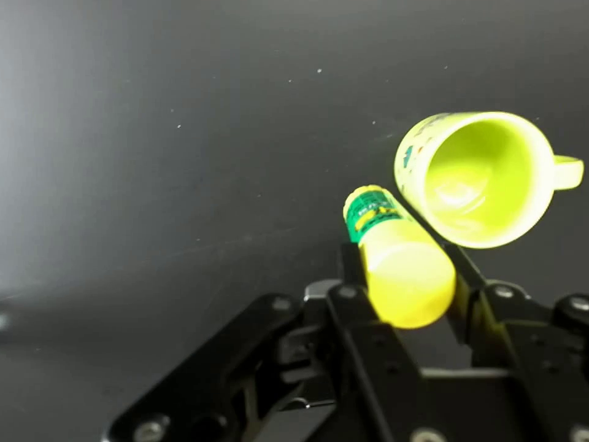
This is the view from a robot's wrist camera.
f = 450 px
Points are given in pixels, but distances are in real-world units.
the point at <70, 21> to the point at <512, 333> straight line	0.377 m
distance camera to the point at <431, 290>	0.144 m
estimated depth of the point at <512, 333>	0.098 m
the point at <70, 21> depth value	0.351 m
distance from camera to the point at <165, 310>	0.406 m
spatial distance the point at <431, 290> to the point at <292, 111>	0.249 m
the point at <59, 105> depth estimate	0.366 m
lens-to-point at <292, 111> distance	0.363 m
